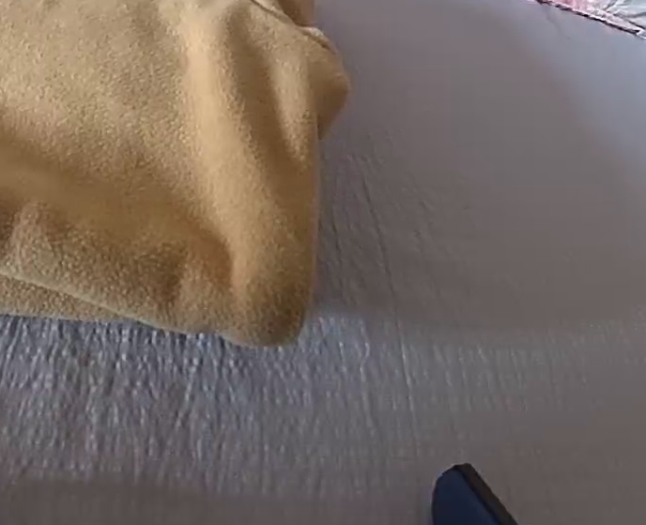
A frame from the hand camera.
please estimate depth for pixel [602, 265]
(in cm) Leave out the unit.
18.6
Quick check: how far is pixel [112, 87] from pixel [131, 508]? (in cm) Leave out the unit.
9.8
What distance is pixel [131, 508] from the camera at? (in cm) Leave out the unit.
10.3
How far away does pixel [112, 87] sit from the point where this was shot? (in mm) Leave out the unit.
131
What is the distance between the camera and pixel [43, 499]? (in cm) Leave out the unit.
9.9
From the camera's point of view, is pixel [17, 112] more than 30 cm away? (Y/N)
N.
